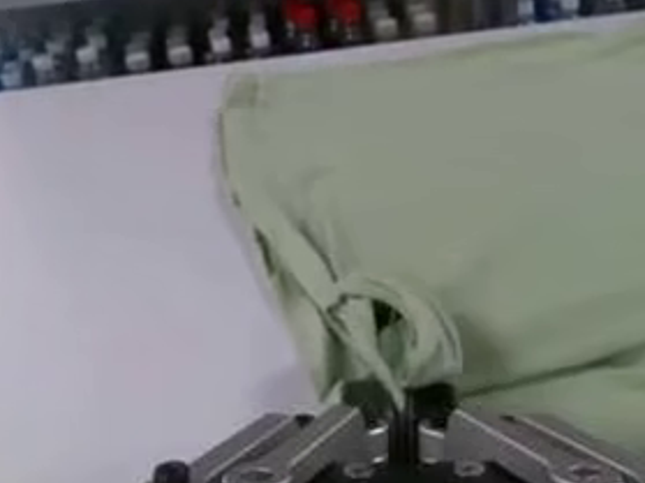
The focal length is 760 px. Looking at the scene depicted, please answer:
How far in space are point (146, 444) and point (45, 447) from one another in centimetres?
3.2

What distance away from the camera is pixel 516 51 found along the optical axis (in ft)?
1.552

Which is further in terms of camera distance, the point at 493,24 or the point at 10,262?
the point at 493,24

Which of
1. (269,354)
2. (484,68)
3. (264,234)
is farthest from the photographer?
(484,68)

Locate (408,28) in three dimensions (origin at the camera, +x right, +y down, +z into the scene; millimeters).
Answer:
(155, -384, 1348)

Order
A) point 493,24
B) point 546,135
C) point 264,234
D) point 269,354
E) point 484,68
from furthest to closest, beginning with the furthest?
point 493,24 > point 484,68 > point 546,135 > point 264,234 > point 269,354

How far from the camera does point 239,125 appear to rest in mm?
408

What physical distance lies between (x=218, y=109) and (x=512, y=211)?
0.194 m

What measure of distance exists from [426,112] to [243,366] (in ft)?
0.674

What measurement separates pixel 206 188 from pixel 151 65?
3.433ft

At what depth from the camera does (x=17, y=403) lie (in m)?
0.259

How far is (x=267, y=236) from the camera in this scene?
0.320m

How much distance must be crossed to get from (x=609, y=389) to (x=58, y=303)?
20.7 centimetres

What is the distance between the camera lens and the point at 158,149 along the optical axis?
1.357 feet

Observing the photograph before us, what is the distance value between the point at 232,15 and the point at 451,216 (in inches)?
48.45

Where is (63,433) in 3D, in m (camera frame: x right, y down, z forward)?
(-0.081, 0.060, 0.246)

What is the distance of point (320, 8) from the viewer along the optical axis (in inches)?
53.87

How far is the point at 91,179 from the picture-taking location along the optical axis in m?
0.391

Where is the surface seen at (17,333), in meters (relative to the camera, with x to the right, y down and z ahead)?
(-0.114, 0.034, 0.291)

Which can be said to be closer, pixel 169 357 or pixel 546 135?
pixel 169 357

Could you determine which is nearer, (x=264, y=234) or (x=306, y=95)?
(x=264, y=234)

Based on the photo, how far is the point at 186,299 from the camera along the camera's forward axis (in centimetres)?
29.9

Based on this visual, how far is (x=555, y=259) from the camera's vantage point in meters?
0.294
